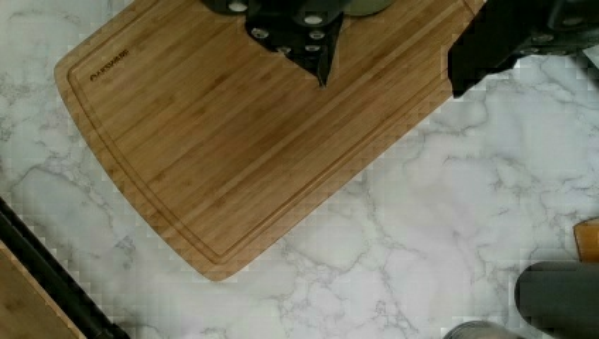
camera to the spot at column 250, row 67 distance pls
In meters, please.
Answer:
0.461 m
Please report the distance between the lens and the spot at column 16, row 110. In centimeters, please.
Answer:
46.9 cm
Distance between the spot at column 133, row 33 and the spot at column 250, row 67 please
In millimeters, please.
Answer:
131 mm
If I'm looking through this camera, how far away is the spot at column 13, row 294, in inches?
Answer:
15.3 in
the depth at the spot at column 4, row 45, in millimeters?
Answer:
477 mm
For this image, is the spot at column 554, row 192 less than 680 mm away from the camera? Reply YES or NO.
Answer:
YES
